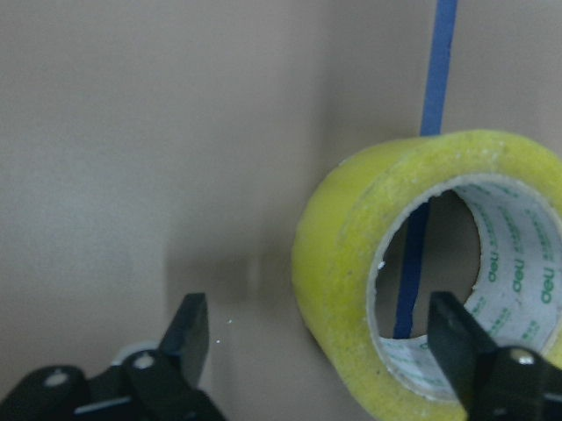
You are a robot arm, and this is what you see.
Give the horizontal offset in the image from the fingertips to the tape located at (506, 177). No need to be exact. Looks like 6 centimeters right.
